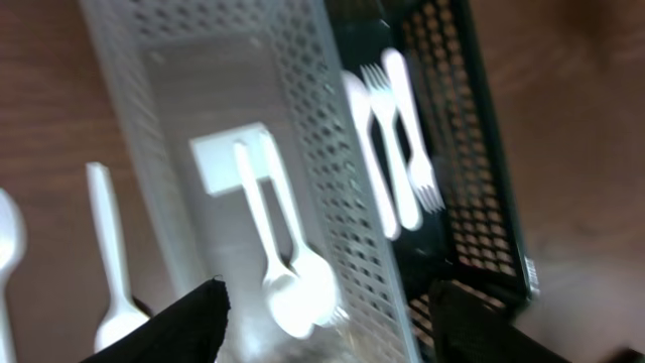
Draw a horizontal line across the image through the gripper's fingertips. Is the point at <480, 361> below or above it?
below
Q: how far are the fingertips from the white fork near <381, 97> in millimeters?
245 mm
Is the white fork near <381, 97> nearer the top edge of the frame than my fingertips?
yes
